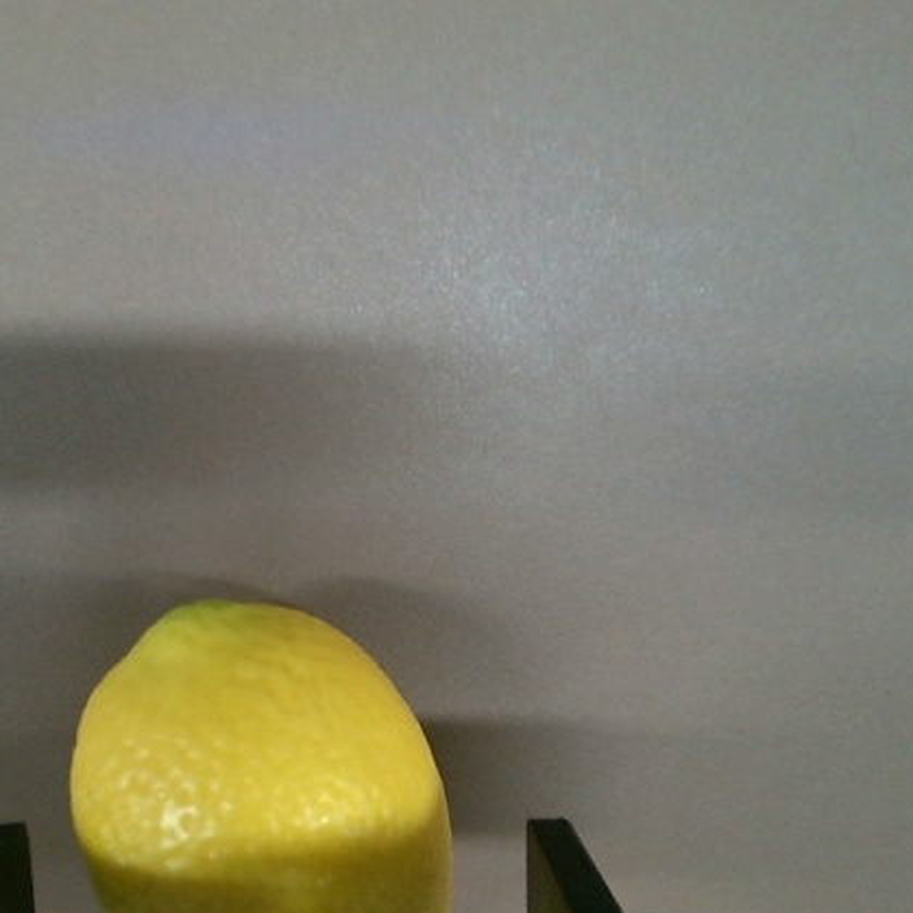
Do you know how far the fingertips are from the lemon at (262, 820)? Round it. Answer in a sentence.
The gap from the gripper tips to the lemon at (262, 820) is around 4 cm.
